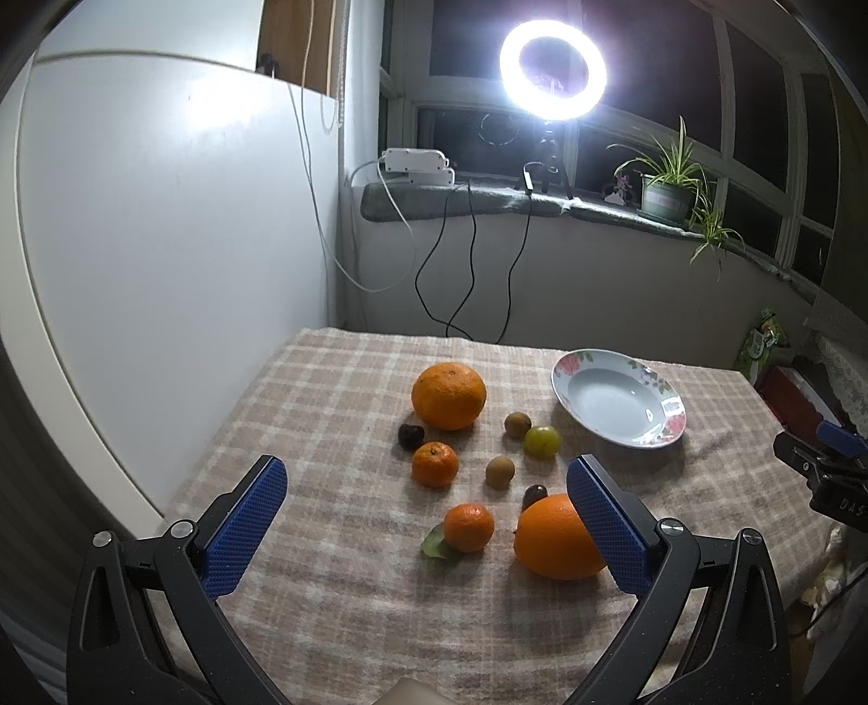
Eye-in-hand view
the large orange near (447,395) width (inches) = 2.8
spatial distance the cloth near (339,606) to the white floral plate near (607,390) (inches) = 14.8
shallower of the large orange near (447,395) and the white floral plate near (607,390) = large orange
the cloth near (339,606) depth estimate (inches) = 7.0
